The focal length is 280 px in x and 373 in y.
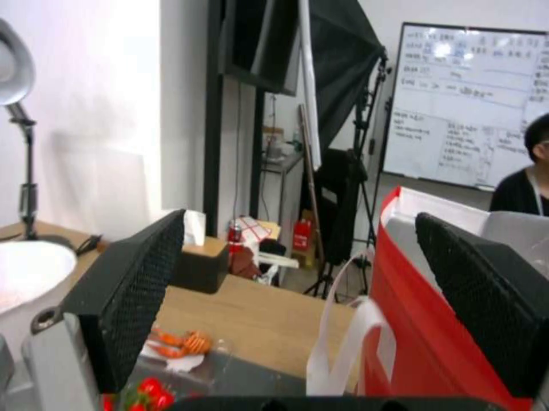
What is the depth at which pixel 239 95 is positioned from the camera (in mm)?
1081

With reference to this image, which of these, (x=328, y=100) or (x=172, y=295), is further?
(x=328, y=100)

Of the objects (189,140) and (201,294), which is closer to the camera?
(201,294)

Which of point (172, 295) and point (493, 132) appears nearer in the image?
point (172, 295)

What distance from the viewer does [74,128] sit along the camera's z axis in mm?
807

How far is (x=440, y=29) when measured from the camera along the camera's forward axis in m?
2.108

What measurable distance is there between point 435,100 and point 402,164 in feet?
1.453

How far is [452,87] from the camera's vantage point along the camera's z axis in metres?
2.149

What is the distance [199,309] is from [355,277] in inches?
89.51

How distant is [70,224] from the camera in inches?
34.72

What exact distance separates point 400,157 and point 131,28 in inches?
85.46

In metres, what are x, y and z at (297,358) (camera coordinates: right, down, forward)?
(0.045, 0.226, 0.543)

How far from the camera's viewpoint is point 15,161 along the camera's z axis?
0.884 m

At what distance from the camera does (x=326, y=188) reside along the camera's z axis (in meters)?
2.666

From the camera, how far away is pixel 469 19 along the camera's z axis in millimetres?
2166

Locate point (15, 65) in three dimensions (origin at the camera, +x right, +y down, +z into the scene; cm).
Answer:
(-47.6, -19.3, 50.5)

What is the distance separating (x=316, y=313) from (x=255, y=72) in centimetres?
53.5

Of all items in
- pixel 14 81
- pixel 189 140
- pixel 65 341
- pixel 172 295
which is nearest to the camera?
pixel 65 341

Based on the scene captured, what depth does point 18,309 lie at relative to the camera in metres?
0.425

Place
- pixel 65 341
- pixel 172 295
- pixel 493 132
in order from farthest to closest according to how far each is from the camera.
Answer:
pixel 493 132
pixel 172 295
pixel 65 341

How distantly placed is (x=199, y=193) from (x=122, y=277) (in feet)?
3.095

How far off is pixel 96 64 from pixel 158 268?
846 mm

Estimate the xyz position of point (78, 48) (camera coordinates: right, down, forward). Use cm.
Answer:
(-53.7, -32.3, 75.1)
